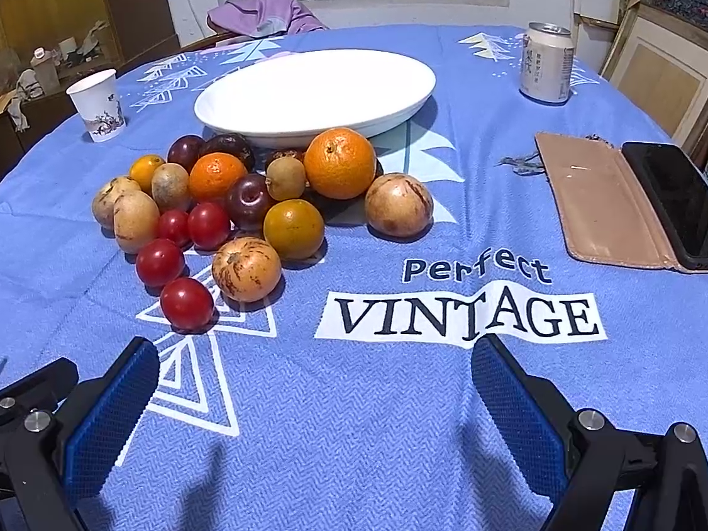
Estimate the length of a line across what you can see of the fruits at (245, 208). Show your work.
Physical size ≈ 3.9 cm
Endpoints: (236, 227), (262, 175)
Size in the image = √((262 - 236)² + (227 - 175)²) = 58 px
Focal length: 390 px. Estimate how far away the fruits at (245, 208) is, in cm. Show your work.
Depth = focal length · physical size / size in the image = 390 · 3.9 / 58 = 26.2 cm
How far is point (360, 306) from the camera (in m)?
0.212
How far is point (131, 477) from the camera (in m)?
0.137
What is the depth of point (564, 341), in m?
0.166
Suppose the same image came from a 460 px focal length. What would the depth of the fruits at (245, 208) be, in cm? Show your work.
Depth = focal length · physical size / size in the image = 460 · 3.9 / 58 = 30.9 cm
